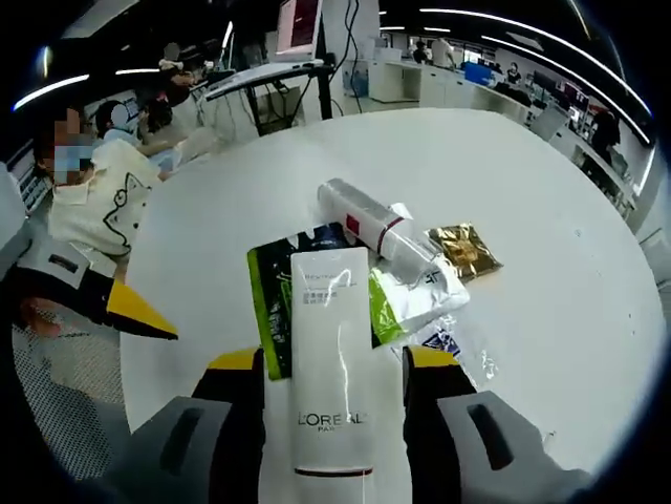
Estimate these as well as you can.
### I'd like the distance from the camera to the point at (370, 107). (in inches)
about 105.6 in

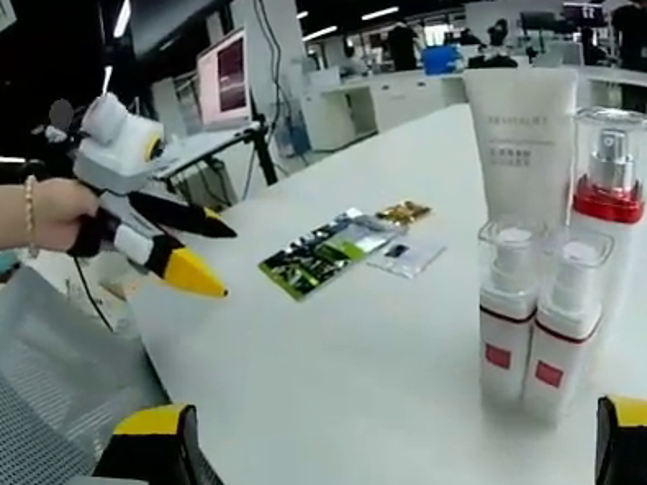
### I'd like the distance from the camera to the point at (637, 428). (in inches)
about 2.1 in

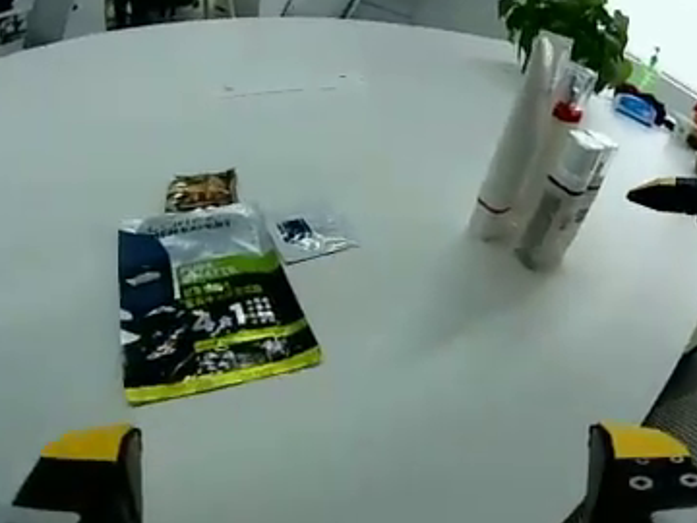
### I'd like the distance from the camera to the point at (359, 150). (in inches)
about 17.5 in

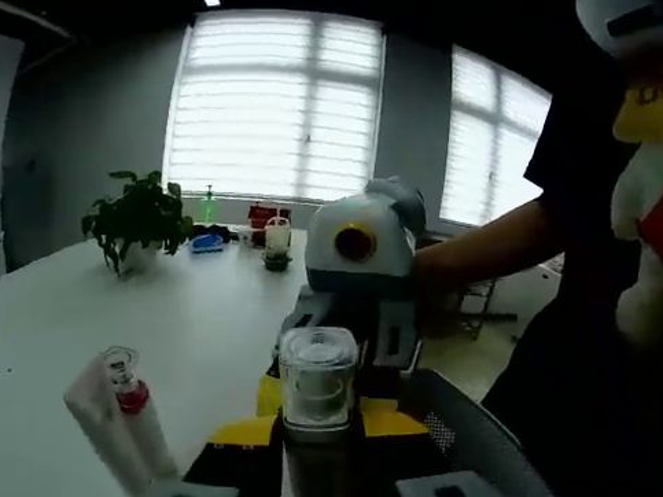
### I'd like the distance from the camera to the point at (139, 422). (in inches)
about 7.3 in

